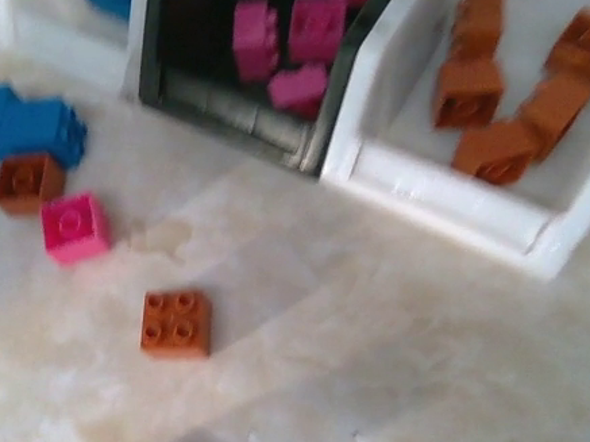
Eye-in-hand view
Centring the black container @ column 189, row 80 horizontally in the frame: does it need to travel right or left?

Right

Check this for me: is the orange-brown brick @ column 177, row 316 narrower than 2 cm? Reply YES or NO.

NO

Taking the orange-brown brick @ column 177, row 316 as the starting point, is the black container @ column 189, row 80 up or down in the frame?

Up

